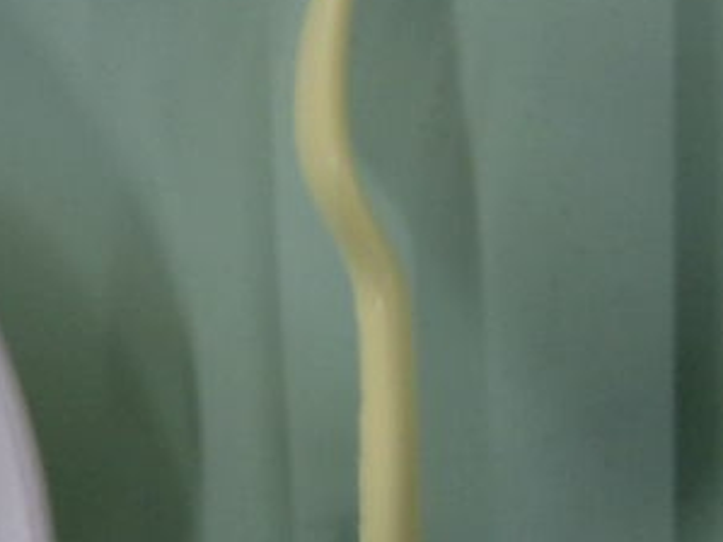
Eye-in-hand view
Q1. Determine whether the fork @ (337, 170) is positioned at a distance of less than 36 centimeters from the camera.
A1. Yes

Q2. What's the distance from my viewpoint to the point at (361, 306), in centimetres? Round it.
A2. 15 centimeters

Q3. I'd like the distance from the camera to the point at (465, 439). (Unit: centimetres) Round it.
A3. 16 centimeters

Q4. How far apart are the fork @ (337, 170) and the point at (535, 308) in real space, point to point, in centimetres? Round it.
A4. 3 centimeters

Q5. If you measured straight from the point at (697, 286) to the point at (465, 439) with a ruler, what would you get, in centimetres? Round it.
A5. 4 centimeters

Q6. What's the depth to the point at (460, 257), in centimetres? Round it.
A6. 16 centimeters

Q7. How much distance lies between the point at (646, 100) and the point at (361, 306), point to point, in centimetres? Round it.
A7. 5 centimeters

Q8. From the camera, how far is the point at (646, 100), in centimetres? Round it.
A8. 15 centimeters

